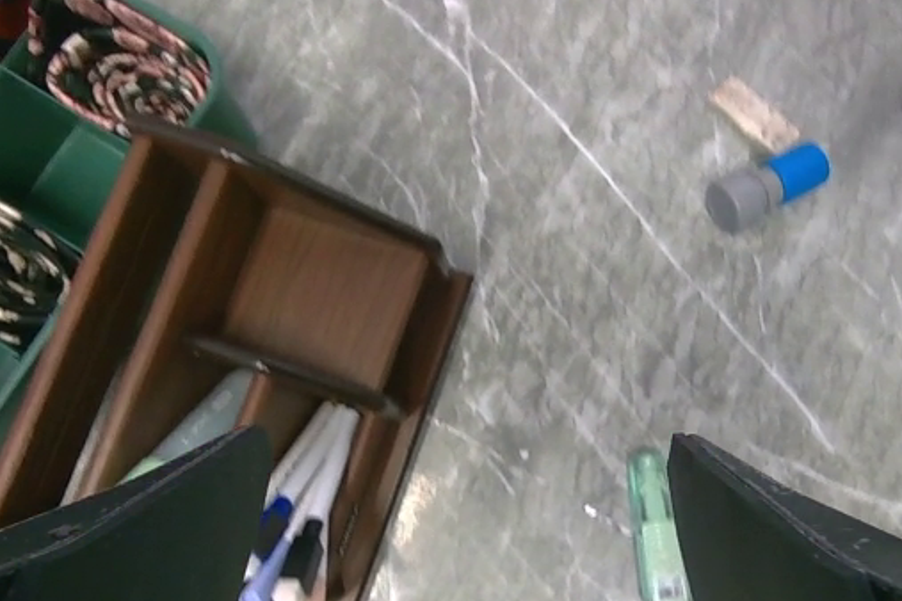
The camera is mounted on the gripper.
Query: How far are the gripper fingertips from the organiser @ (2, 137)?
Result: 0.39 meters from the fingertips.
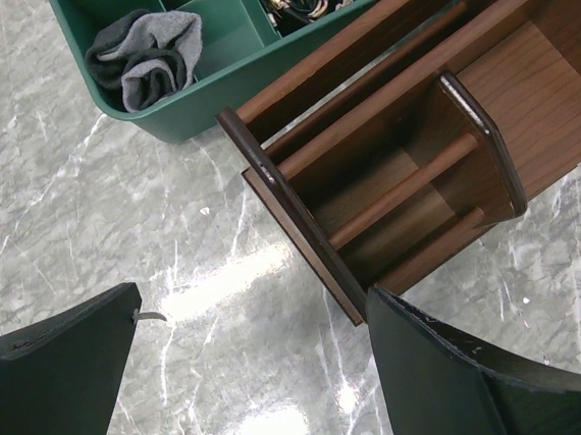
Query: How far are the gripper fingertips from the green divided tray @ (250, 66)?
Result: 0.16 meters from the fingertips.
